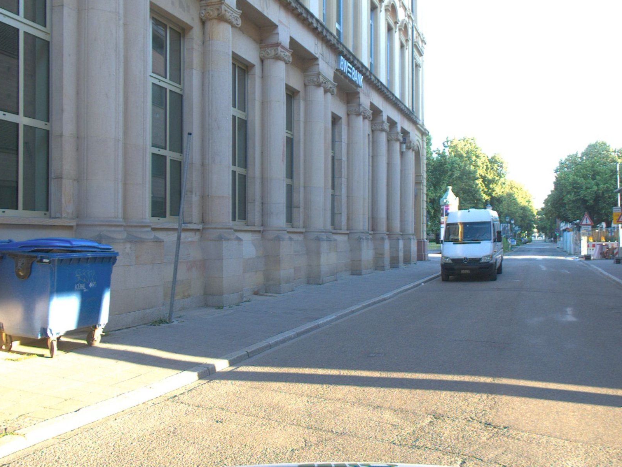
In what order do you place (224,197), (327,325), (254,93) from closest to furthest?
(327,325)
(224,197)
(254,93)

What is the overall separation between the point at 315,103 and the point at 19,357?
41.1 ft

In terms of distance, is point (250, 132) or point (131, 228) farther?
point (250, 132)

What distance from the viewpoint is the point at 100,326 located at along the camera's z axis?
8.32 m

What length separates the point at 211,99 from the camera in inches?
508

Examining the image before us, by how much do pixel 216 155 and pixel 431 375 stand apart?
288 inches

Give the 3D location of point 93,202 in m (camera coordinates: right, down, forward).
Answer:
(-3.25, -0.44, 9.40)

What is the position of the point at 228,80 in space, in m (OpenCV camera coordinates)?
(-1.71, -3.03, 13.03)

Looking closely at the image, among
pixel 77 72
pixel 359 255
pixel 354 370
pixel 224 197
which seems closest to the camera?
pixel 354 370

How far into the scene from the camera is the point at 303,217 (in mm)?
18400

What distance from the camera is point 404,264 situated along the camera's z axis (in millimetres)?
30245

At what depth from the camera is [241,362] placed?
27.0ft

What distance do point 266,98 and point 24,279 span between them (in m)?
9.41

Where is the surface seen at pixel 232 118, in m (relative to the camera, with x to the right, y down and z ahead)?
(-1.66, -2.32, 13.22)

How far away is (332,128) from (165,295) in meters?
9.83

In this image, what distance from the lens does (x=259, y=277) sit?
15.1 meters

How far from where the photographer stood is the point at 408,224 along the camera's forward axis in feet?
103

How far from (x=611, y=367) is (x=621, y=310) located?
6.63 m

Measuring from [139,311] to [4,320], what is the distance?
8.19 ft

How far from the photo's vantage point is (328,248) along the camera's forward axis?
61.9 feet

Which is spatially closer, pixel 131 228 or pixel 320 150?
pixel 131 228

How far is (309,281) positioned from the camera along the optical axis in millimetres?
18377
